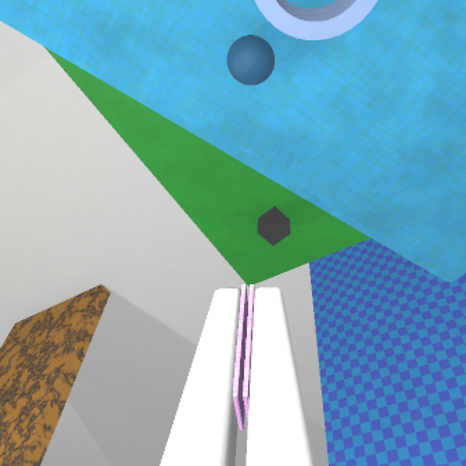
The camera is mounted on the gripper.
What's the depth of the spot at column 174, row 156 in this frame? A rough figure will do. Don't use digits.
forty-six centimetres
How far must the arm move sideways so the gripper is aligned with the roll of tape at column 328, row 14? A rough figure will do. Don't use digits.
right by five centimetres
Is the spot at column 174, row 156 located on the left relative to the gripper in this image? Yes or no?
yes
is the gripper right of the spot at column 236, row 117
Yes or no?
yes
Camera-to-roll of tape at column 328, row 14 range? A rough figure will do. Don't use digits.
thirty-five centimetres
